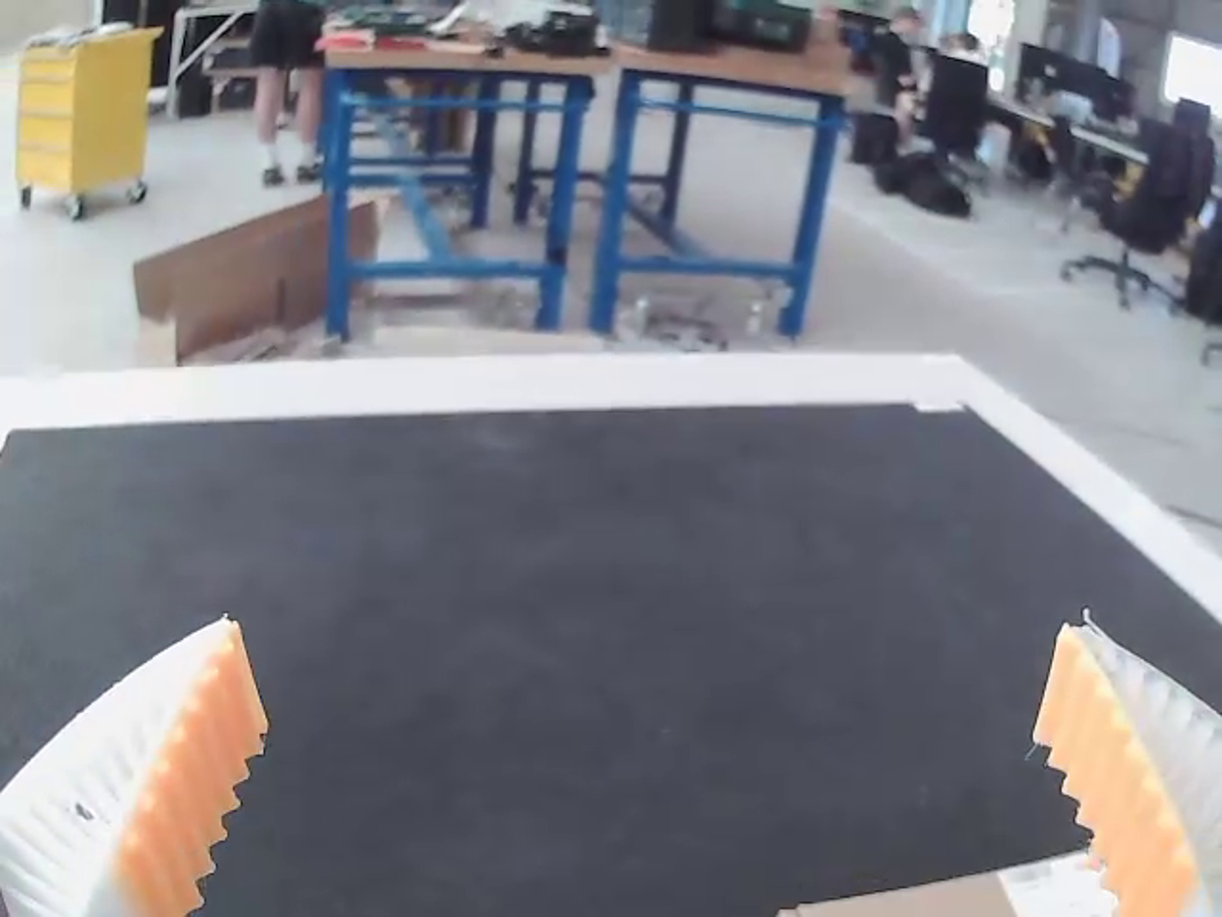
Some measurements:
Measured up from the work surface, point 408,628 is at 0.0 cm.
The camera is 39.5 cm above the work surface.
